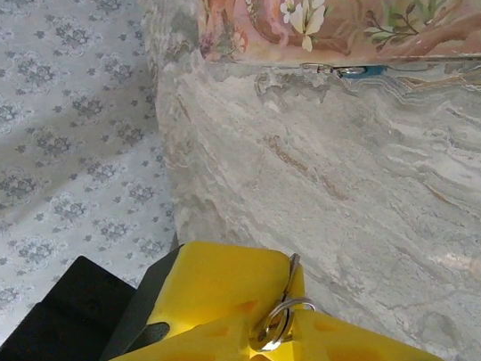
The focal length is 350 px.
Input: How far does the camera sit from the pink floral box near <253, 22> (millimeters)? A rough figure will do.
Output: ~227 mm
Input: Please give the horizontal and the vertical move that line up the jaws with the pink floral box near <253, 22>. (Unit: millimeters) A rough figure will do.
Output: 10 mm left / 78 mm up
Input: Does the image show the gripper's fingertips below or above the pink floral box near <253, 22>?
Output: below
